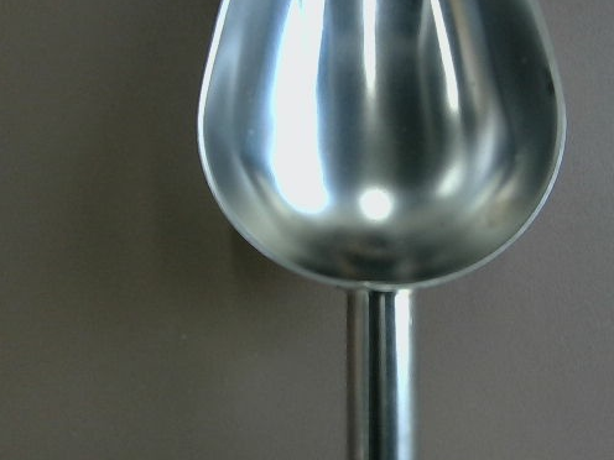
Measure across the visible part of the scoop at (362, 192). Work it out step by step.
True span: about 8.8 cm
Endpoints: (213, 192), (547, 192)
Span in pixels = 547 - 213 = 334 px
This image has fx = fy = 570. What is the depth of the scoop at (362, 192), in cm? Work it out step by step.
Distance from the camera = focal length * true span / span in pixels = 570 * 8.8 / 334 = 15.0 cm
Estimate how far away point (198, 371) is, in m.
0.205
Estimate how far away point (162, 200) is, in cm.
20.4
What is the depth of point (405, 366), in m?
0.149
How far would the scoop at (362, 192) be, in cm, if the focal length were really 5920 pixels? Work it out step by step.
Distance from the camera = focal length * true span / span in pixels = 5920 * 8.8 / 334 = 156.0 cm
